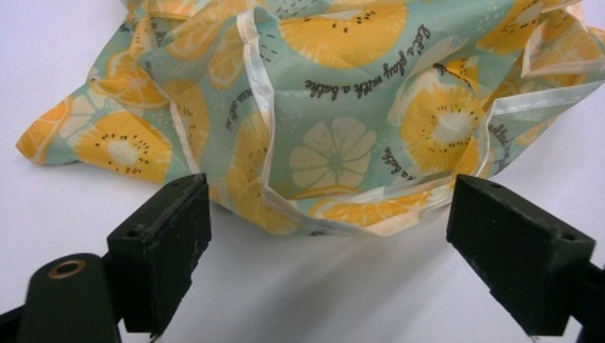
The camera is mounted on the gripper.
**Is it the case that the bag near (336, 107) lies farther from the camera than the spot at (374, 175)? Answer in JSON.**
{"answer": false}

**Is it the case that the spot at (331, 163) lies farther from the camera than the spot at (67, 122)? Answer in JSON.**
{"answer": false}

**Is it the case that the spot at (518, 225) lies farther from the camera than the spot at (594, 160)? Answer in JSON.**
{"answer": false}

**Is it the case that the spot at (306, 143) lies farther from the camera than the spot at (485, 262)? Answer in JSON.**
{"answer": true}

